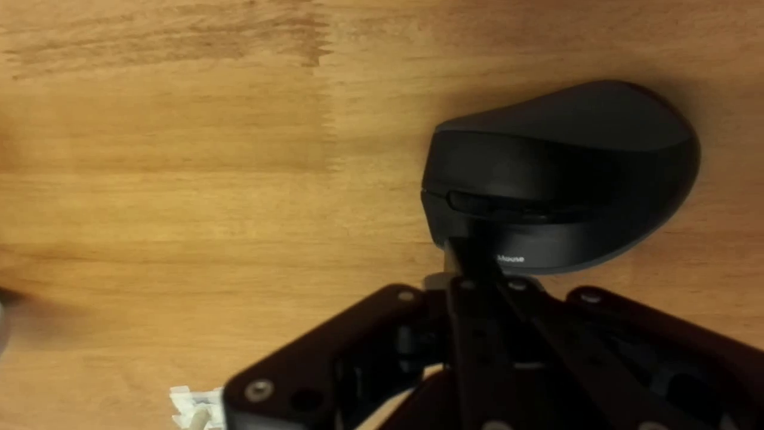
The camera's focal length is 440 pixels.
<question>In the real world, how wide is the mouse at 561,171 in inches?</question>
<answer>Approximately 2.6 in.</answer>
